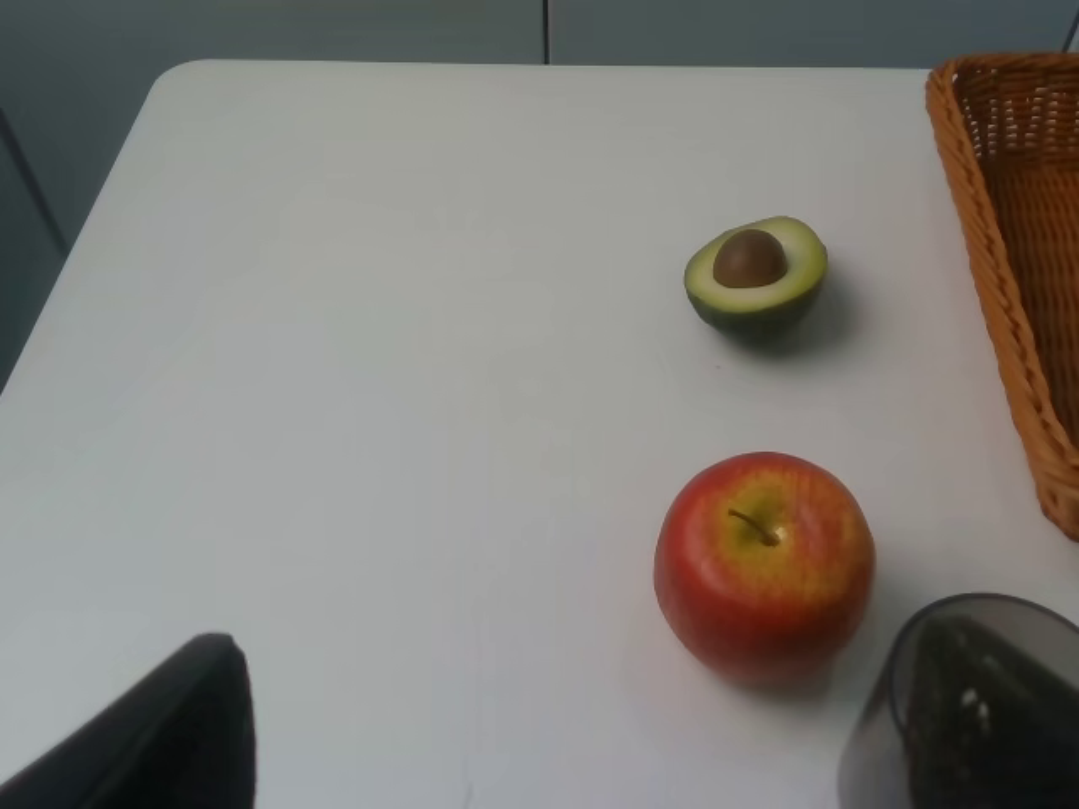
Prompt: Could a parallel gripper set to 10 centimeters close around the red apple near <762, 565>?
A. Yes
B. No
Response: A.

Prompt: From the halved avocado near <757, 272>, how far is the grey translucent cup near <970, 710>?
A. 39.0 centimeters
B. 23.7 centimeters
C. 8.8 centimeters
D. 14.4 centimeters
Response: A.

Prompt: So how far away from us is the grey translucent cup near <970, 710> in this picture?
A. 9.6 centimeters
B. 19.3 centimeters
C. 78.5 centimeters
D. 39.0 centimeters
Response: A.

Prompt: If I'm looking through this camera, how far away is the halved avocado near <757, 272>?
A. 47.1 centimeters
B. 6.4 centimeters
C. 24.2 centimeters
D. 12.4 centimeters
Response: A.

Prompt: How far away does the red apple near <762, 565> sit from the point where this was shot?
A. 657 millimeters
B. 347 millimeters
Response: B.

